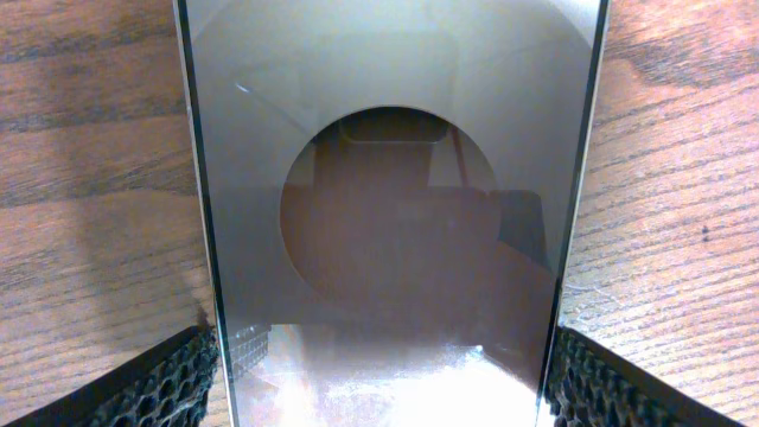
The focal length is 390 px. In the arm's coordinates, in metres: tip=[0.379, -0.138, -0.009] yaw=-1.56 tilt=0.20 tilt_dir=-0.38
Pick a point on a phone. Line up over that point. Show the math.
Phone: pixel (391, 113)
Going straight down, the gripper lands at: (377, 346)
Gap right in the picture ≈ 0.003 m
Gap up in the picture ≈ 0.057 m
Picture right, in the arm's axes = (cos(yaw), sin(yaw)) = (cos(-1.56), sin(-1.56)) = (0.011, -1.000)
Picture up, in the arm's axes = (-sin(yaw), cos(yaw)) = (1.000, 0.011)
Move = gap right × picture right + gap up × picture up = 0.003 × (0.011, -1.000) + 0.057 × (1.000, 0.011) = (0.057, -0.002) m
New position = tip + move = (0.379, -0.138) + (0.057, -0.002) = (0.436, -0.140) m
Distance to move = √(0.057² + (-0.002)²) = 0.057 m
Lined up already (within 0.02 m)? 0.057 ≥ 0.02, so no
